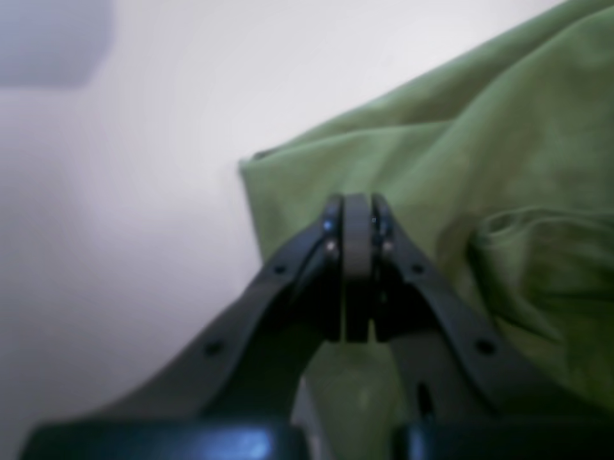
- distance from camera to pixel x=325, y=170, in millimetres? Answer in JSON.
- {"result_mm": 165}
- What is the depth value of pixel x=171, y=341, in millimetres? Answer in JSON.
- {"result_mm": 222}
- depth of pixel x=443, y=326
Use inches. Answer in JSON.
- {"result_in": 2.5}
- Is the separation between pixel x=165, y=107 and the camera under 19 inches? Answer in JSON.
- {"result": true}
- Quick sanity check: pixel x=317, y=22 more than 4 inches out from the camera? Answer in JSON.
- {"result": true}
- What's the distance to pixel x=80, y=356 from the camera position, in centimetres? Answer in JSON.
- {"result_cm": 25.1}
